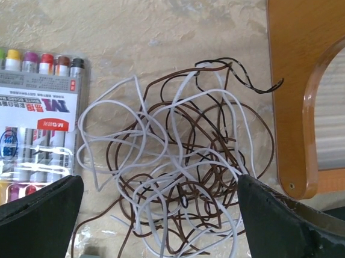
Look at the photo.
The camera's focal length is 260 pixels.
gripper advance to level with the wooden rack at x=298, y=80 ... 8.6 centimetres
end effector lateral offset to the wooden rack at x=298, y=80 ... Right: 10.6 centimetres
